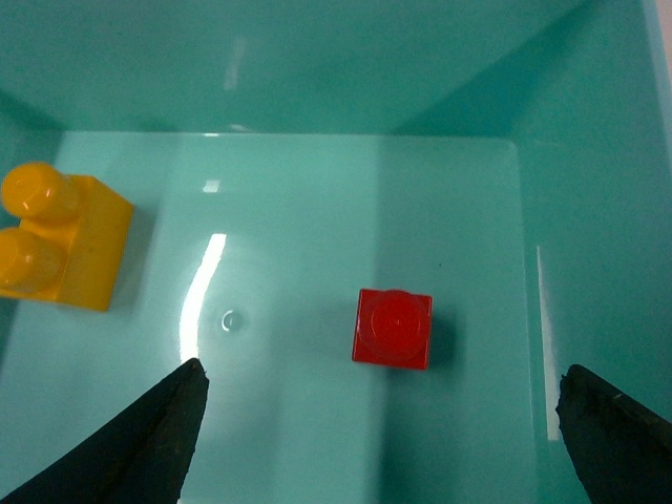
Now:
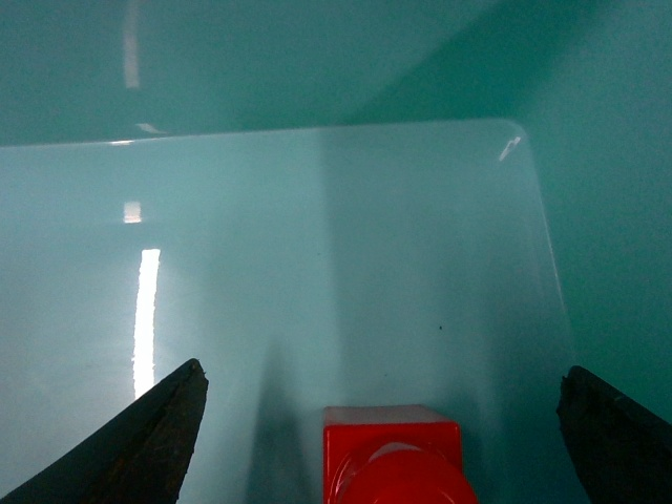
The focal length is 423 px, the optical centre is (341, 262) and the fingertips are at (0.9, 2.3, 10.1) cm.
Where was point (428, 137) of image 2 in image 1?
[451, 146]
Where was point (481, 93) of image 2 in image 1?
[486, 122]
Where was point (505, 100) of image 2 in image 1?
[502, 126]
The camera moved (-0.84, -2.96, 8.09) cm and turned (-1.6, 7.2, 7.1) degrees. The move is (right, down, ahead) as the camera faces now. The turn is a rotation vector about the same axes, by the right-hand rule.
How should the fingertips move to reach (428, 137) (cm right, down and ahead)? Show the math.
In image 1: (451, 146)
Lens distortion: small
Without the rotation = (451, 146) rotated by (1.6, -7.2, -7.1) degrees = (381, 127)
Parallax in x = 381 - 428 = -47 px
Pixels from centre = 381 - 341 = 40 px
Depth = (focal length · move right - pixels from centre · move ahead) / parallax = (423 · (-0.84) - 40 · 8.09) / (-47) = (-355.32 - 323.6) / (-47) = -678.92 / (-47) = 14.4 cm
Right of the camera = (x - centre x) · depth / focal length = (428 - 341) · 14.4 / 423 = 3.0 cm
Down from the camera = (y - centre y) · depth / focal length = (137 - 262) · 14.4 / 423 = -4.3 cm
Offset = (right, down, depth) - fingertips = (3.0, -4.3, 14.4) - (0.9, 2.3, 10.1) = (2.1, -6.6, 4.3) cm
Between the fingers? no
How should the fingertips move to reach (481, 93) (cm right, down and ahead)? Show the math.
In image 1: (486, 122)
Lens distortion: small
Without the rotation = (486, 122) rotated by (1.6, -7.2, -7.1) degrees = (412, 100)
Parallax in x = 412 - 481 = -69 px
Pixels from centre = 412 - 341 = 71 px
Depth = (focal length · move right - pixels from centre · move ahead) / parallax = (423 · (-0.84) - 71 · 8.09) / (-69) = (-355.32 - 574.39) / (-69) = -929.71 / (-69) = 13.5 cm
Right of the camera = (x - centre x) · depth / focal length = (481 - 341) · 13.5 / 423 = 4.5 cm
Down from the camera = (y - centre y) · depth / focal length = (93 - 262) · 13.5 / 423 = -5.4 cm
Offset = (right, down, depth) - fingertips = (4.5, -5.4, 13.5) - (0.9, 2.3, 10.1) = (3.6, -7.7, 3.4) cm
Between the fingers? no
